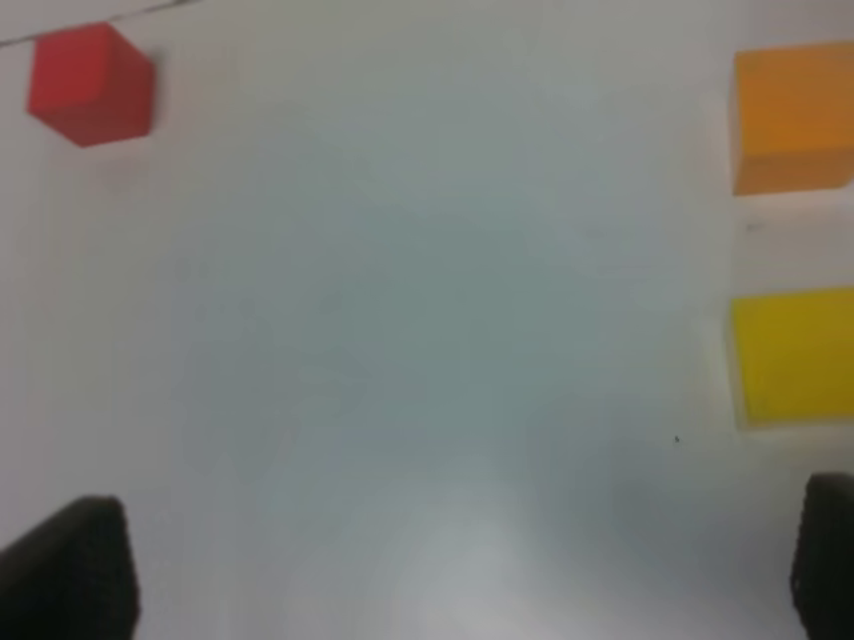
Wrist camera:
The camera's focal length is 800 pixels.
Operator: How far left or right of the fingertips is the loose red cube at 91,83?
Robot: left: 15.2 centimetres
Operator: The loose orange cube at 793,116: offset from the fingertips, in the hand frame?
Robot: right: 12.3 centimetres, up: 3.4 centimetres, forward: 18.7 centimetres
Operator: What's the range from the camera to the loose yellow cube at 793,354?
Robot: 26.1 centimetres
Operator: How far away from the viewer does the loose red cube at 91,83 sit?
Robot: 36.3 centimetres
